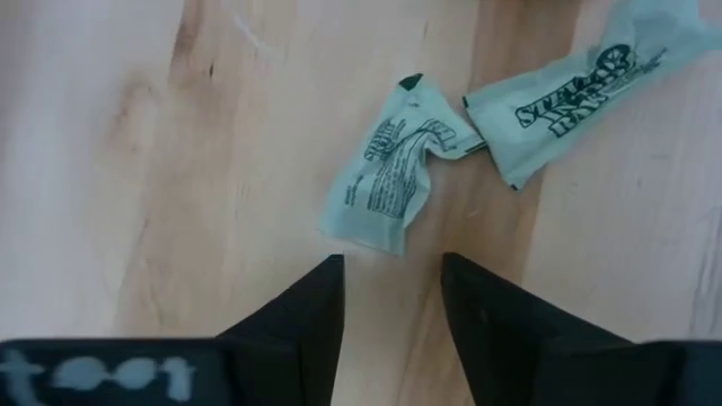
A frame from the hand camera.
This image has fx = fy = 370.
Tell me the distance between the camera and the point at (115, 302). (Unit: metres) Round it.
About 0.13 m
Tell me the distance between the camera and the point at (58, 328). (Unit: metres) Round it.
About 0.13 m
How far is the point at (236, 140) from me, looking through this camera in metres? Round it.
About 0.12 m
